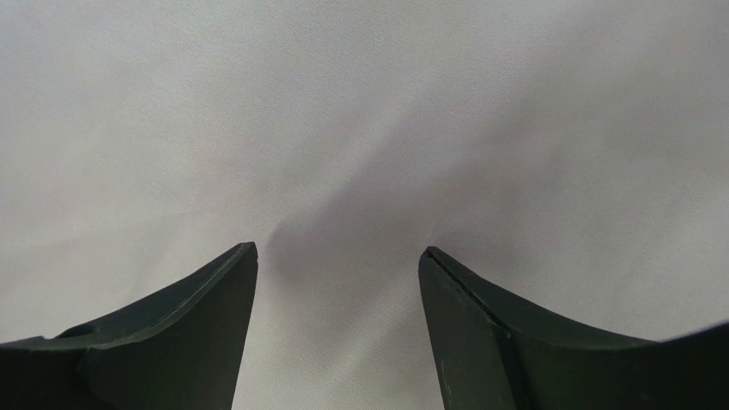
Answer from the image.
[request] depth from camera for the spot at [92, 202]
Answer in a sentence.
[reply] The picture puts the spot at [92, 202] at a depth of 173 mm.
[request] Work out how far the cloth located at [340, 91] is from the camera's viewpoint. Answer in a sentence.
[reply] The cloth located at [340, 91] lies at roughly 149 mm from the camera.
[request] What's the depth of the spot at [671, 337] in this frame? Answer in a sentence.
[reply] Looking through the camera, the spot at [671, 337] is about 145 mm away.
[request] Distance of the spot at [563, 87] from the lens? Answer in a sentence.
[reply] The spot at [563, 87] appears at a camera distance of 138 mm.
[request] From where the camera is, is the spot at [670, 38] the more distant one compared to the spot at [11, 318]? Answer yes or no.
[reply] No
[request] How far off is the spot at [670, 38] from the cloth located at [340, 91]? Reply in plain English.
[reply] Straight-line distance, the cloth located at [340, 91] to the spot at [670, 38]: 104 mm.
[request] How far from the camera would you say the spot at [138, 91] is? Answer in a sentence.
[reply] The picture puts the spot at [138, 91] at a depth of 161 mm.
[request] how far away is the spot at [138, 91] from the spot at [92, 202]
Answer in a sentence.
[reply] Going straight from the spot at [92, 202] to the spot at [138, 91] covers 54 mm.
